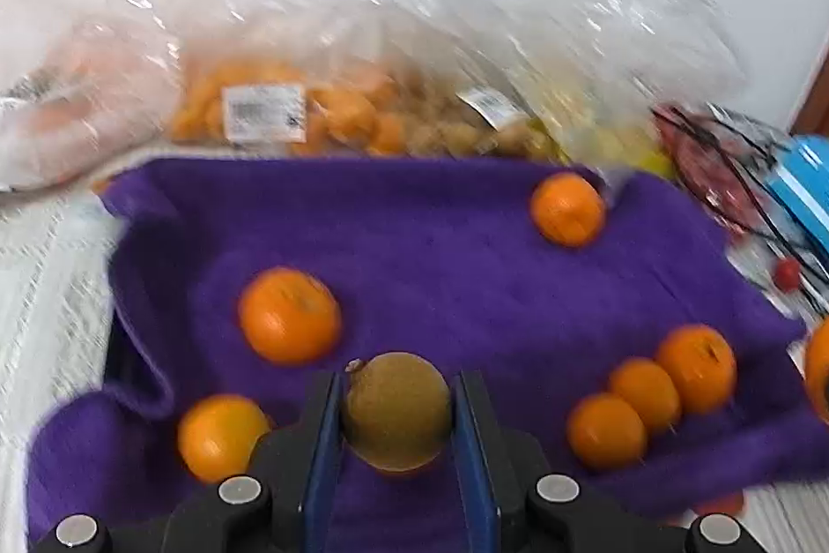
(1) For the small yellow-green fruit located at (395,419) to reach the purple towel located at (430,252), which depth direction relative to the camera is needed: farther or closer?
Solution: Farther.
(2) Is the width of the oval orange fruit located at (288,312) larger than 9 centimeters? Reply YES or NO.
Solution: NO.
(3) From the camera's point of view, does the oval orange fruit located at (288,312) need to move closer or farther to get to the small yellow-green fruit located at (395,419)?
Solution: Closer.
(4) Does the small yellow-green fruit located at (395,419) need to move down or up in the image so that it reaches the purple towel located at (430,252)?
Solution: Up.
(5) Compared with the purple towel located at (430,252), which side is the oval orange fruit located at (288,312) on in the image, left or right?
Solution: Left.
